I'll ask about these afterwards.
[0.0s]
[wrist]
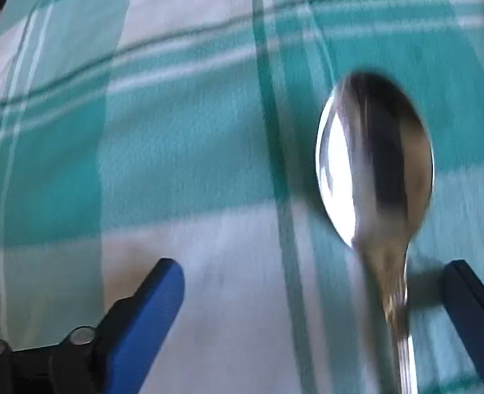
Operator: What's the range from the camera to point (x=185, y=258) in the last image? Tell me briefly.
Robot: It's about 5.2 in away.
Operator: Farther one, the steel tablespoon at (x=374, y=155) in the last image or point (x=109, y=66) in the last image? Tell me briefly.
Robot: Point (x=109, y=66) in the last image is farther.
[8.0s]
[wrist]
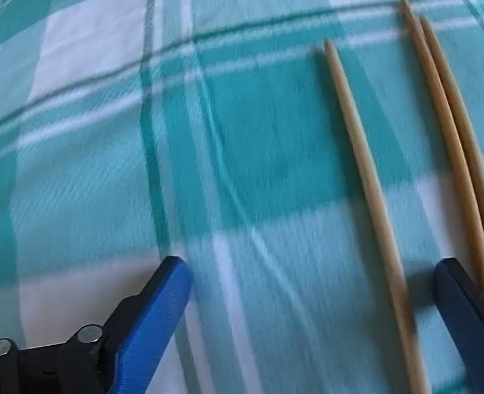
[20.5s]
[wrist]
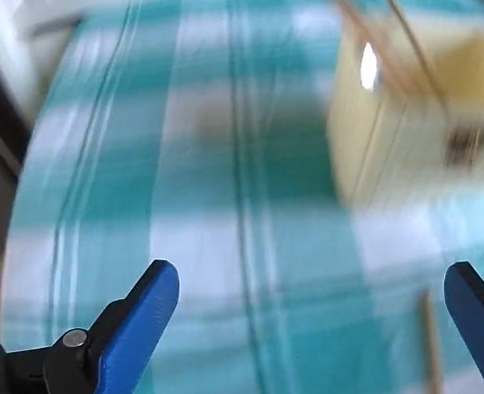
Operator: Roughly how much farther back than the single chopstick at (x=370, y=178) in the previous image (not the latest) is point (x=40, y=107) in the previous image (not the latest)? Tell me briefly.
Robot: Point (x=40, y=107) in the previous image (not the latest) sits 1.8 in further back.
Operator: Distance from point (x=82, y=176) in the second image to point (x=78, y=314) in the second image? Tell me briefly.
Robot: Around 2.4 in, point to point.
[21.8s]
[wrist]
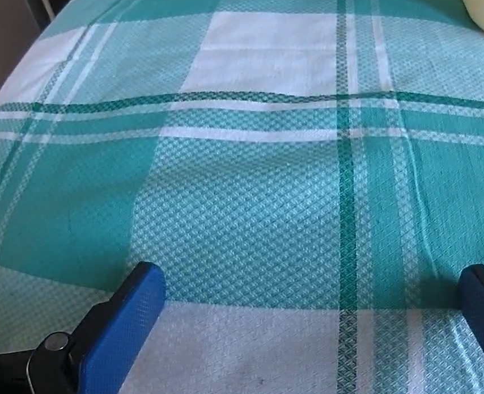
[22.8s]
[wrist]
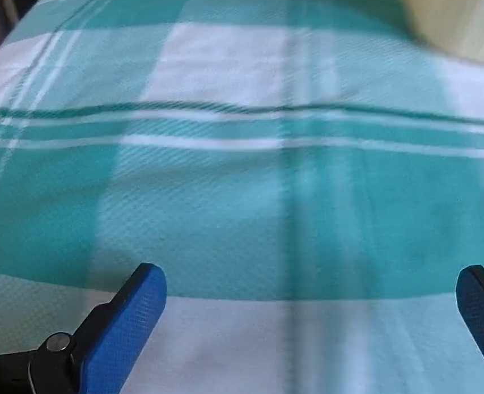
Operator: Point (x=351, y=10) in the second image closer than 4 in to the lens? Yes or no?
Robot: No.
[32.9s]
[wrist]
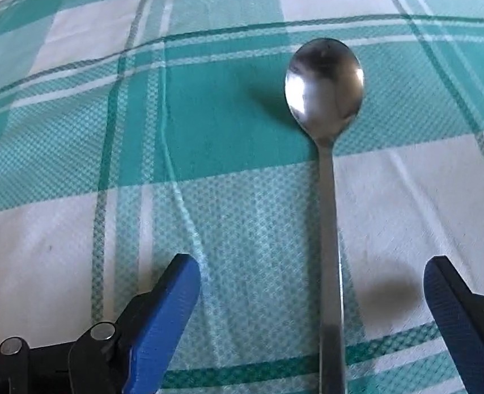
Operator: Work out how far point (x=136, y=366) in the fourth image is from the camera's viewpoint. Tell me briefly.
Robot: Somewhere near 4.2 in.
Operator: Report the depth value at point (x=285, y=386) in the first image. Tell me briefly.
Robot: Its depth is about 4.4 in.
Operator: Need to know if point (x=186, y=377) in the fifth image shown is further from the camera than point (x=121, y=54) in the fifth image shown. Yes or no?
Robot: No.
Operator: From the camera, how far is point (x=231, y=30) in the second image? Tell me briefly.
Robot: I'd estimate 6.3 in.
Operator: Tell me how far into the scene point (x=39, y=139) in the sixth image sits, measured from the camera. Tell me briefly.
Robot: Point (x=39, y=139) in the sixth image sits about 6.7 in away.
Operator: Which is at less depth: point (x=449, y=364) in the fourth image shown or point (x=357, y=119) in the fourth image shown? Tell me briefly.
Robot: It's point (x=449, y=364) in the fourth image shown.
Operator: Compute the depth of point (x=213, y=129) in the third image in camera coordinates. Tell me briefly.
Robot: The camera is 14.4 in from point (x=213, y=129) in the third image.
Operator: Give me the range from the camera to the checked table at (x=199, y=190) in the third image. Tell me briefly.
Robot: Approximately 12.9 in.
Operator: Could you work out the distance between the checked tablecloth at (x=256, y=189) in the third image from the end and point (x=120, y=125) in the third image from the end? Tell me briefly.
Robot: 3.2 in
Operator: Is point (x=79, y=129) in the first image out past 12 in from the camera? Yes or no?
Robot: No.
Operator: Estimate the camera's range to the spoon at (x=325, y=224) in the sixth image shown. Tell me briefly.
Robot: 5.1 in.
